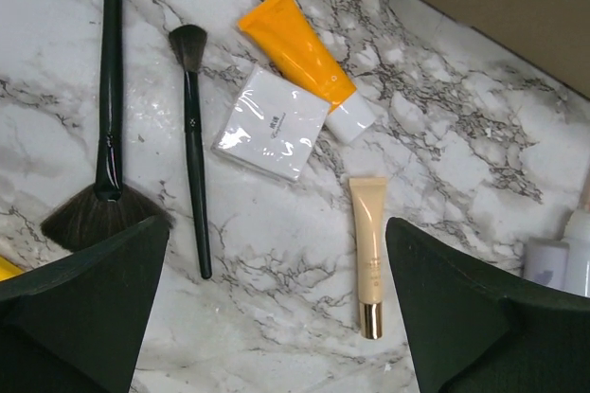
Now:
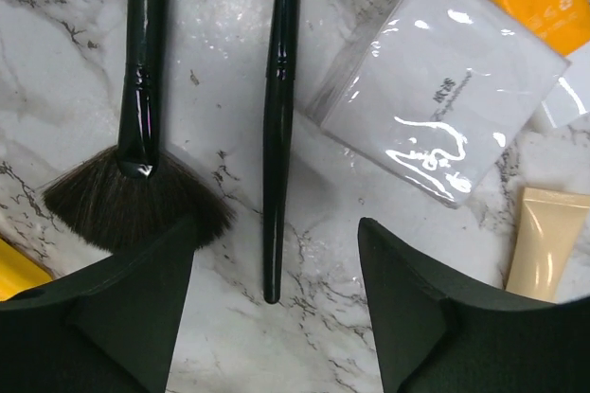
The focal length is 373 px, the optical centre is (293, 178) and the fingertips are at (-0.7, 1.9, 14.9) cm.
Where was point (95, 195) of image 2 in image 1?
[80, 218]
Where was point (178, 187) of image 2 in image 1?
[137, 204]
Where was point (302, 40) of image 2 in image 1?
[203, 110]
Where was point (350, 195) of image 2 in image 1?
[247, 198]
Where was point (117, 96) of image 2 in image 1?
[93, 153]
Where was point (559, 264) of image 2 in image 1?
[378, 222]
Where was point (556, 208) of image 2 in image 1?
[368, 187]
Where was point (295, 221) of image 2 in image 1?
[215, 220]
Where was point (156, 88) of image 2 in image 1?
[119, 145]
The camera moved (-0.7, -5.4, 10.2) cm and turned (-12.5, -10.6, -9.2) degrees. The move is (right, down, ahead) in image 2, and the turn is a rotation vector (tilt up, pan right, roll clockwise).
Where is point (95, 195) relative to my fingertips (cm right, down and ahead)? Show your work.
Match in image 1: (80, 218)
Lens distortion: small
Without the rotation = (80, 218) rotated by (12.5, 10.6, 9.2) degrees = (165, 110)
Disparity in y = 110 − 195 = -85 px
Pixels from centre = 110 − 178 = -68 px
Depth = (focal length × move down − pixels from centre × move ahead) ÷ disparity = (373 × (-5.4) − (-68) × 10.2) ÷ (-85) = (-2014.2 − (-693.6)) ÷ (-85) = -1320.6 ÷ (-85) = 15.5 cm
Right of the camera = (x − centre x) × depth ÷ focal length = (95 − 293) × 15.5 ÷ 373 = -8.2 cm
Down from the camera = (y − centre y) × depth ÷ focal length = (195 − 178) × 15.5 ÷ 373 = 0.7 cm
Offset = (right, down, depth) − fingertips = (-8.2, 0.7, 15.5) − (-0.7, 1.9, 14.9) = (-7.5, -1.2, 0.6) cm
Between the fingers? no
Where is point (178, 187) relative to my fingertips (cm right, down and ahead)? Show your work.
Match in image 1: (137, 204)
Lens distortion: small
Without the rotation = (137, 204) rotated by (12.5, 10.6, 9.2) degrees = (216, 104)
Disparity in y = 104 − 187 = -83 px
Pixels from centre = 104 − 178 = -74 px
Depth = (focal length × move down − pixels from centre × move ahead) ÷ disparity = (373 × (-5.4) − (-74) × 10.2) ÷ (-83) = (-2014.2 − (-754.8)) ÷ (-83) = -1259.4 ÷ (-83) = 15.2 cm
Right of the camera = (x − centre x) × depth ÷ focal length = (178 − 293) × 15.2 ÷ 373 = -4.7 cm
Down from the camera = (y − centre y) × depth ÷ focal length = (187 − 178) × 15.2 ÷ 373 = 0.4 cm
Offset = (right, down, depth) − fingertips = (-4.7, 0.4, 15.2) − (-0.7, 1.9, 14.9) = (-4.0, -1.5, 0.3) cm
Between the fingers? maybe
